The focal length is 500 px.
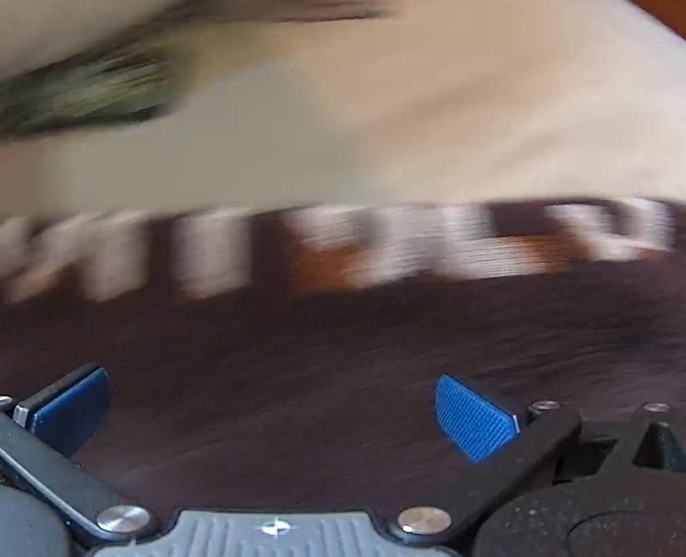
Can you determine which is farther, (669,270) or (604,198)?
(604,198)

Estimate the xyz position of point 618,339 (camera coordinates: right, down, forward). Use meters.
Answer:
(0.117, 0.026, 0.192)

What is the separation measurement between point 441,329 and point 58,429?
0.149 m

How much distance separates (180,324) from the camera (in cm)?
20.2

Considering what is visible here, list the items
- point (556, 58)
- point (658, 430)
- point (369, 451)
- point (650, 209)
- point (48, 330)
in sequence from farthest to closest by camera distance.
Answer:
point (556, 58) → point (650, 209) → point (48, 330) → point (369, 451) → point (658, 430)

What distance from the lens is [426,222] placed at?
24.1 centimetres

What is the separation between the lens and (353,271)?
22.1 cm

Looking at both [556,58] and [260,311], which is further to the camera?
[556,58]

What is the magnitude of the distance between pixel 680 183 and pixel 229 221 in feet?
0.828

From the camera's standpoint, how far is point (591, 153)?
26.0cm

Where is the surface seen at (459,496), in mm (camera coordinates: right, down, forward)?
(17, 31, 67)

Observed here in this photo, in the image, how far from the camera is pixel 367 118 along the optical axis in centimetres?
28.7

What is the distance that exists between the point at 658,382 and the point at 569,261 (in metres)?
0.069

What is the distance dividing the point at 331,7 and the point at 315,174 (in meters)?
0.169

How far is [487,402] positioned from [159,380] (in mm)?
133

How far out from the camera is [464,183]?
255mm

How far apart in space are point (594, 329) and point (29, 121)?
1.243 ft

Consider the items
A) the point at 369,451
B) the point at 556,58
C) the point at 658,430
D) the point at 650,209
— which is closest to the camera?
the point at 658,430

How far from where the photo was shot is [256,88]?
312 mm

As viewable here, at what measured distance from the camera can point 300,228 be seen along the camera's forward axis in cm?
23.7

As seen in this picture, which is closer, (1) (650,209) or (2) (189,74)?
(1) (650,209)

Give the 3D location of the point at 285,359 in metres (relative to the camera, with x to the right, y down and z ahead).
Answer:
(-0.022, 0.031, 0.194)

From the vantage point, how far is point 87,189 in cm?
27.7
